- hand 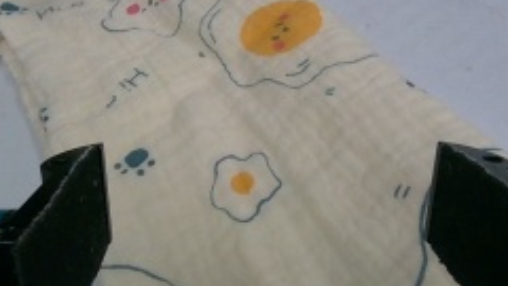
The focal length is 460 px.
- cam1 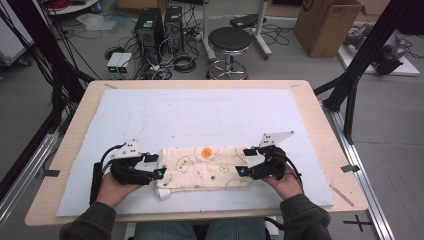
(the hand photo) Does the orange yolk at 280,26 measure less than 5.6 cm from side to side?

Yep

